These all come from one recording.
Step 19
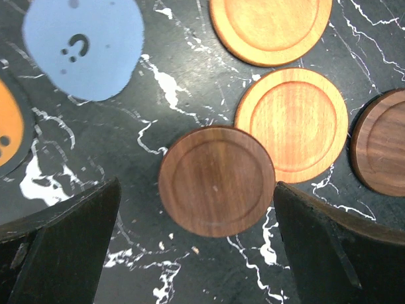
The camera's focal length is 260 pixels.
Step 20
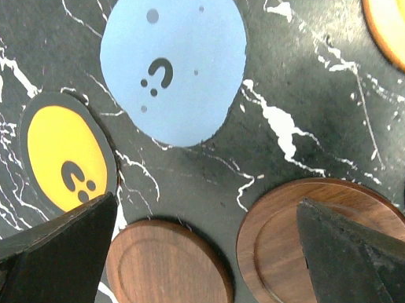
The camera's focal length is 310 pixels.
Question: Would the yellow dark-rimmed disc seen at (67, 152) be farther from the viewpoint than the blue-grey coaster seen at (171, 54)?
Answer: yes

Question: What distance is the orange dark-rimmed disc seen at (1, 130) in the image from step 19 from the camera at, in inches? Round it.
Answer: 7 in

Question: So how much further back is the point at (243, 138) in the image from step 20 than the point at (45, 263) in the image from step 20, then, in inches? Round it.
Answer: 3 in

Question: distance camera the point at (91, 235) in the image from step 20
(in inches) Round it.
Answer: 5 in

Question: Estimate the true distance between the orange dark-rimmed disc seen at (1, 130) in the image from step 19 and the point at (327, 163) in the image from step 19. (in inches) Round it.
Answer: 10 in

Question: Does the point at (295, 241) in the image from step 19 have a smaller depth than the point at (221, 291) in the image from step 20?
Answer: yes

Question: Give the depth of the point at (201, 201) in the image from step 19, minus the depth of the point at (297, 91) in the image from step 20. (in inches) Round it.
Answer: 2 in

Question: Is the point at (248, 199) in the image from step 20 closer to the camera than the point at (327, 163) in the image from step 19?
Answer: yes

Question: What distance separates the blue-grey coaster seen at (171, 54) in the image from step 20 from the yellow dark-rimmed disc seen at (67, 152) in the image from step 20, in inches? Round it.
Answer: 4 in

